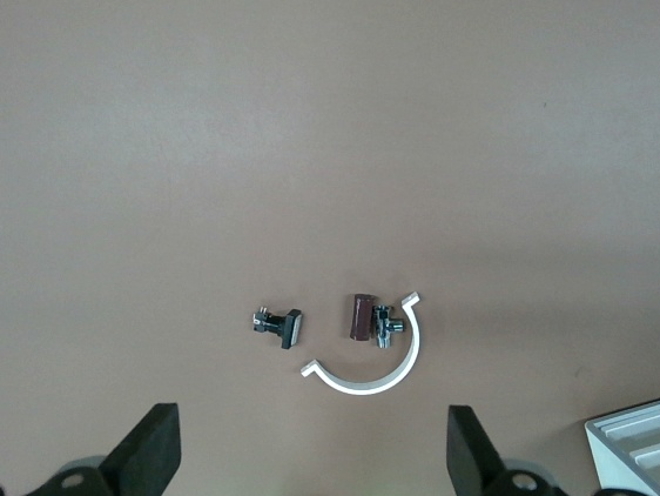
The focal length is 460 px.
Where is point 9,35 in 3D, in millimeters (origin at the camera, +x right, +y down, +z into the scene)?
(-414, -275, 604)

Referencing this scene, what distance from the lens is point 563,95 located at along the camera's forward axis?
59.0 centimetres

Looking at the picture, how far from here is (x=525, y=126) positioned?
1.962 feet

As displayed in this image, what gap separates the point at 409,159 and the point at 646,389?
1.608 feet

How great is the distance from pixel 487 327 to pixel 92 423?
1.989 feet

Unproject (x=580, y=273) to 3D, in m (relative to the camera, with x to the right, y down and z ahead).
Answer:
(0.352, 0.035, 0.626)

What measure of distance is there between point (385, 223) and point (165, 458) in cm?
51.1

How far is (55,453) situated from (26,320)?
0.213m

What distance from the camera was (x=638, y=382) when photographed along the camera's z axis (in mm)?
649

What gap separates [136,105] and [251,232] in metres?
0.225

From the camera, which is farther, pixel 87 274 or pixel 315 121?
pixel 87 274

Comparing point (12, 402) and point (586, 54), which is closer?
point (586, 54)

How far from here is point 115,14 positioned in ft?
1.952

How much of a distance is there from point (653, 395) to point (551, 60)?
1.656 ft

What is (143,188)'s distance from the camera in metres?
0.628

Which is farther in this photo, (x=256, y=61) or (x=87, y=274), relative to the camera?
(x=87, y=274)

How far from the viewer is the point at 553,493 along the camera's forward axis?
0.100m

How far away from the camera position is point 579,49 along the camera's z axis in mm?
581

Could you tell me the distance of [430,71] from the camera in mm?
592

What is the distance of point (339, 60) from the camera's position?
1.949 feet

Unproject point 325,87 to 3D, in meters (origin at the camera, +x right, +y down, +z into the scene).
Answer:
(-0.005, -0.210, 0.600)
